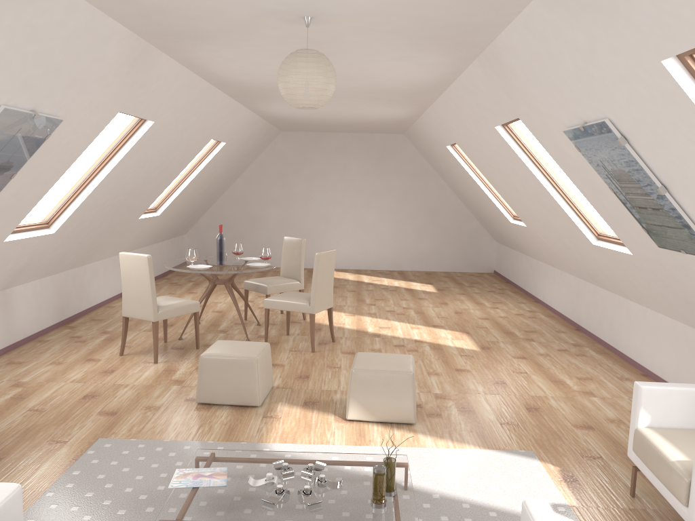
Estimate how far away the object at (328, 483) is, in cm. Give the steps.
Endpoints: (315, 478), (341, 486)
True size ~ 13.4 cm
Size in pixels = sqrt((341 - 315)**2 + (486 - 478)**2) = 27 px
Focal length ~ 600 px
Depth = focal length * true size / size in pixels = 600 * 13.4 / 27 = 297.8 cm
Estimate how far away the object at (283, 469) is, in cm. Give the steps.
Endpoints: (277, 460), (292, 477)
True size ~ 11.7 cm
Size in pixels = sqrt((292 - 277)**2 + (477 - 460)**2) = 23 px
Depth = focal length * true size / size in pixels = 600 * 11.7 / 23 = 305.2 cm
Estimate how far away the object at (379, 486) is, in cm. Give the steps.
Endpoints: (379, 464), (378, 509)
True size ~ 20.8 cm
Size in pixels = sqrt((379 - 378)**2 + (509 - 464)**2) = 45 px
Depth = focal length * true size / size in pixels = 600 * 20.8 / 45 = 277.3 cm
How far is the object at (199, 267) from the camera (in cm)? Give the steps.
Endpoints: (186, 267), (211, 267)
True size ~ 26.0 cm
Size in pixels = 211 - 186 = 25 px
Depth = focal length * true size / size in pixels = 600 * 26.0 / 25 = 624.0 cm
